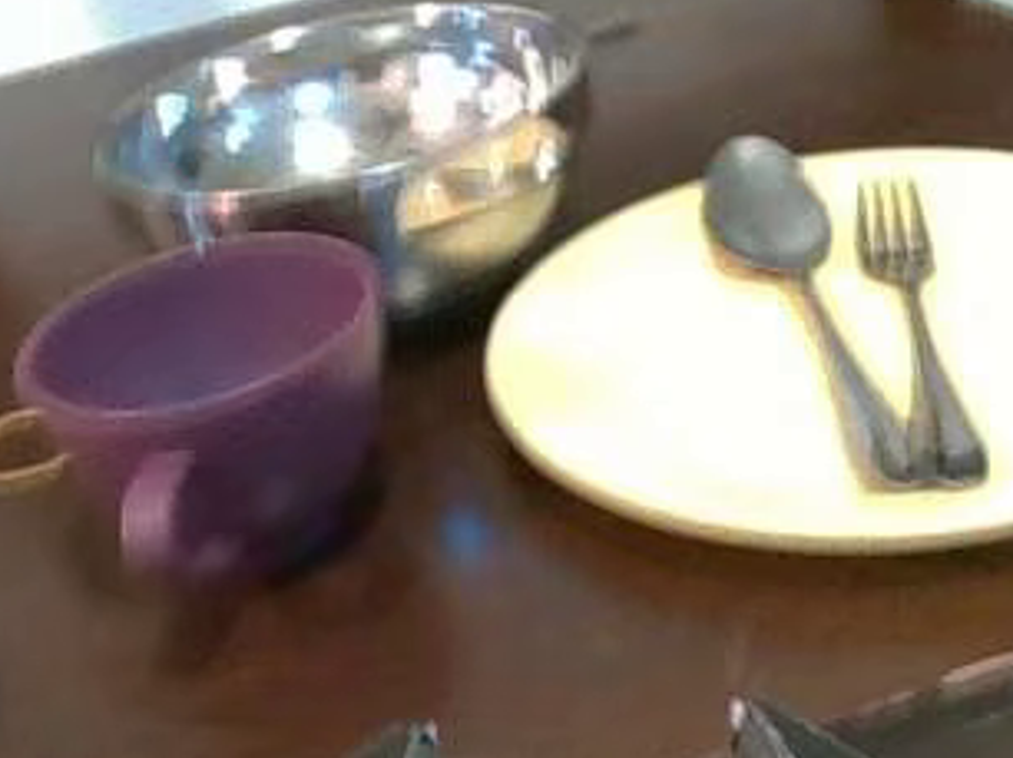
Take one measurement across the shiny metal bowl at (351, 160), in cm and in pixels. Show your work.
Physical size ≈ 15.7 cm
Opposite edges: (97, 160), (567, 160)
Size in the image = 567 - 97 = 470 px
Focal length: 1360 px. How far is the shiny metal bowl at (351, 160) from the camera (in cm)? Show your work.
Distance from the camera = focal length * physical size / size in the image = 1360 * 15.7 / 470 = 45.4 cm
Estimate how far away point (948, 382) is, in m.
0.36
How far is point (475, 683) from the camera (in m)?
0.32
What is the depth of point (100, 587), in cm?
37.8
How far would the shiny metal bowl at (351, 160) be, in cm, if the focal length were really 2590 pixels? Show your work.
Distance from the camera = focal length * physical size / size in the image = 2590 * 15.7 / 470 = 86.5 cm
